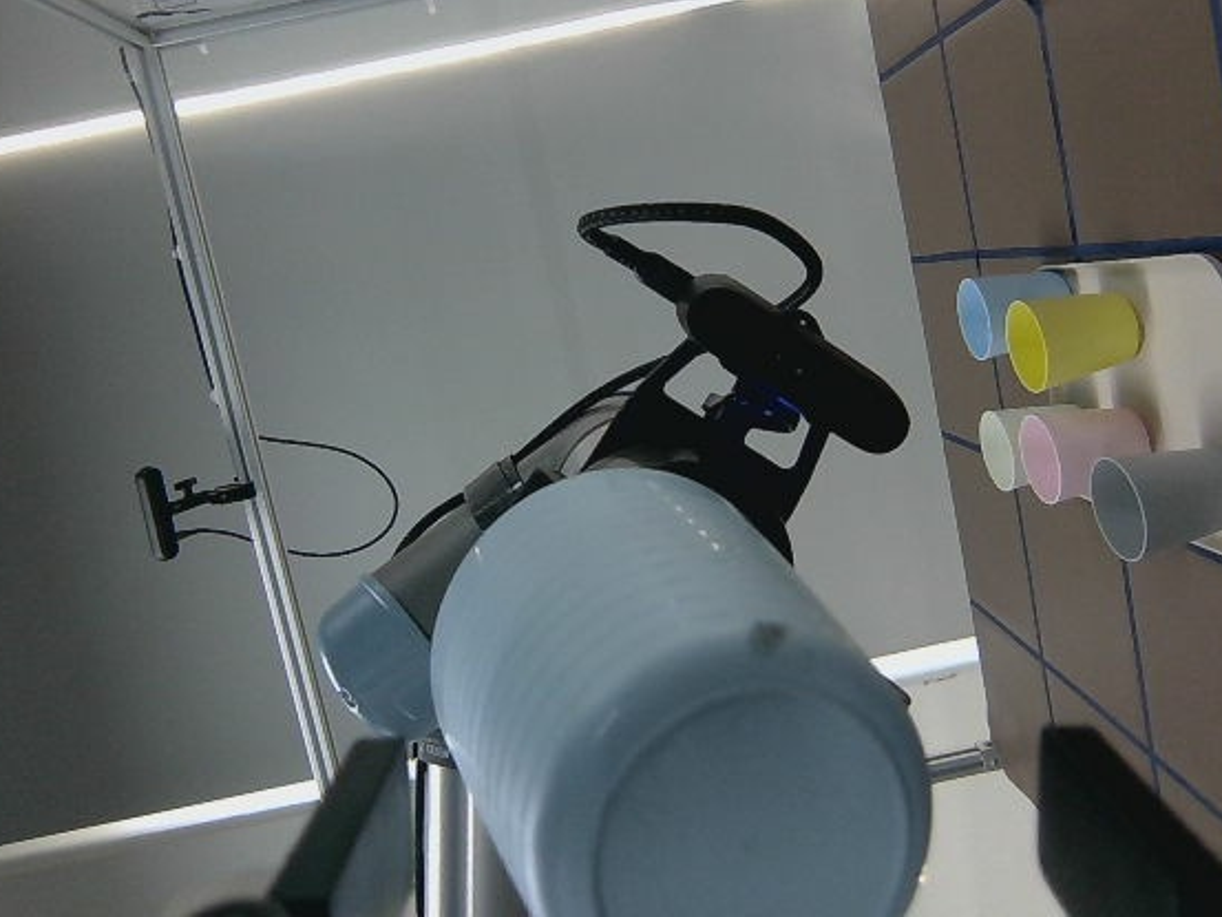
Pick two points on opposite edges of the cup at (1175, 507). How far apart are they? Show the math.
True size ≈ 6.3 cm
Edge pixels: (1155, 453), (1187, 540)
Size in the image = √((1187 − 1155)² + (540 − 453)²) = 93 px
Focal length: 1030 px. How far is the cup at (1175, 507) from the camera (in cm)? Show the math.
Distance from the camera = focal length × true size / size in the image = 1030 × 6.3 / 93 = 69.8 cm
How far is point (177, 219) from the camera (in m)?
1.337
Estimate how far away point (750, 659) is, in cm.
19.0
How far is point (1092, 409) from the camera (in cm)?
92.6
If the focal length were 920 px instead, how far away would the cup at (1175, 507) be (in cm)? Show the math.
Distance from the camera = focal length × true size / size in the image = 920 × 6.3 / 93 = 62.3 cm
